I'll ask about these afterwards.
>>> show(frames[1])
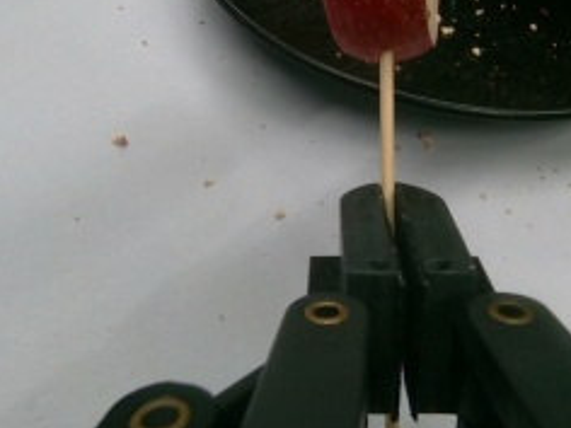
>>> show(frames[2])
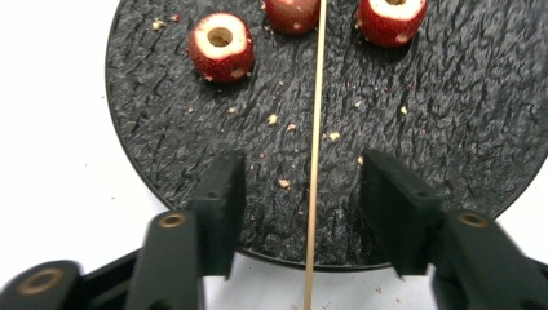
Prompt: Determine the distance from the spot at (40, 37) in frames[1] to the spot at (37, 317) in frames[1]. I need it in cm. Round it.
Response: 11

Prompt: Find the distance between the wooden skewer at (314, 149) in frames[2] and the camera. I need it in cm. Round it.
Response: 13

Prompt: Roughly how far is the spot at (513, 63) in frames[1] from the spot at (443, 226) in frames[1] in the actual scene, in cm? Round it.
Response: 12

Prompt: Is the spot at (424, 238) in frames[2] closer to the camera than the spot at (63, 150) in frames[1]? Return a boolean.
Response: True

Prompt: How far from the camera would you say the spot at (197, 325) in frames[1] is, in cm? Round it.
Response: 14

